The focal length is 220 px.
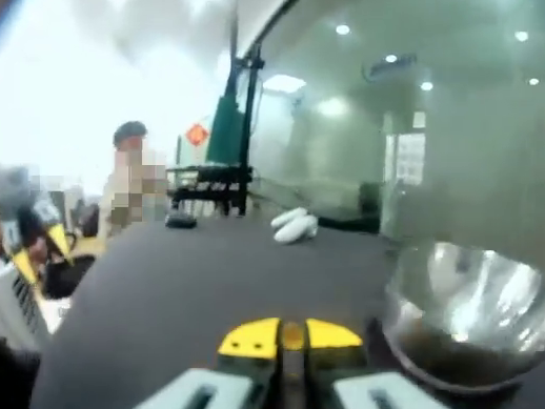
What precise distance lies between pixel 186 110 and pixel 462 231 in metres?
4.033

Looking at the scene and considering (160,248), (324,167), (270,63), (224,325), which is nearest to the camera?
(224,325)

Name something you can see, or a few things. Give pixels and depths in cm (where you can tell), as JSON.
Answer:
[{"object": "bowl", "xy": [493, 290]}, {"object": "small orange candy", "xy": [290, 332], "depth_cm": 10.7}]

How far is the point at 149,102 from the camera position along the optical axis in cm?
317.6

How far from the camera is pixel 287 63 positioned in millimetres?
1224

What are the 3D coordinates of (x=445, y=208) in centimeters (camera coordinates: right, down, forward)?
(41.8, 0.3, 41.8)

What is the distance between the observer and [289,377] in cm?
13.9

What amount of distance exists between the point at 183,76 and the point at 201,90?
0.450 m

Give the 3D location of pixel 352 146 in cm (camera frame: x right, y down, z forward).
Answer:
(28.7, -21.4, 74.5)

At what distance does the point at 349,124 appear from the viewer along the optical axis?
748mm

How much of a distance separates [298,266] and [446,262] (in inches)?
9.63

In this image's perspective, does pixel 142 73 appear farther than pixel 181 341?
Yes

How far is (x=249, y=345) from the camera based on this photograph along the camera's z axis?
7.6 cm

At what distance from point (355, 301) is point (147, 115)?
417.2cm

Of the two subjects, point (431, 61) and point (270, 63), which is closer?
point (431, 61)

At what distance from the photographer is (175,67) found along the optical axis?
9.950ft

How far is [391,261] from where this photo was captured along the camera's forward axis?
39.7 centimetres

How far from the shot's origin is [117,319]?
0.595 ft
